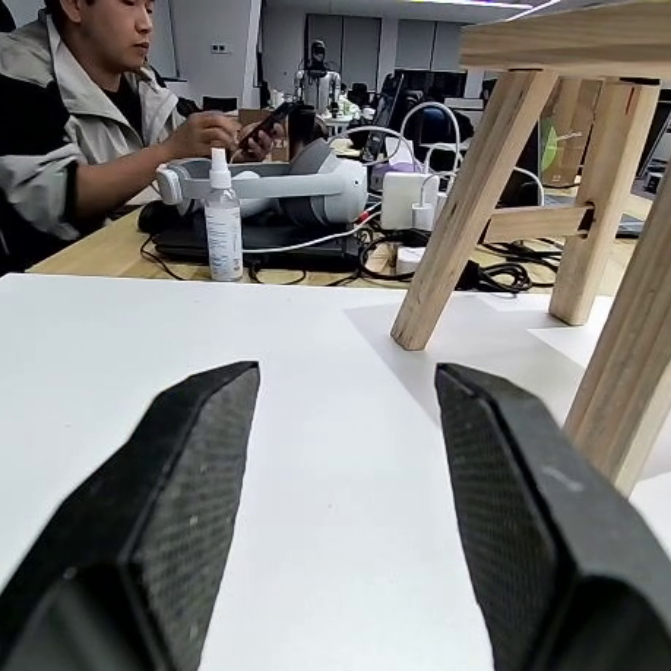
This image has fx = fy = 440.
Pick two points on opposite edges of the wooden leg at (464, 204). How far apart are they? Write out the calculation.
Actual size ≈ 3.3 cm
Edges: (449, 197), (490, 216)
Size in pixels = √((490 − 449)² + (216 − 197)²) = 45 px
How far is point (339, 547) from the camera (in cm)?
20.8
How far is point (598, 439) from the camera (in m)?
0.214
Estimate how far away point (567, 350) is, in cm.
40.0
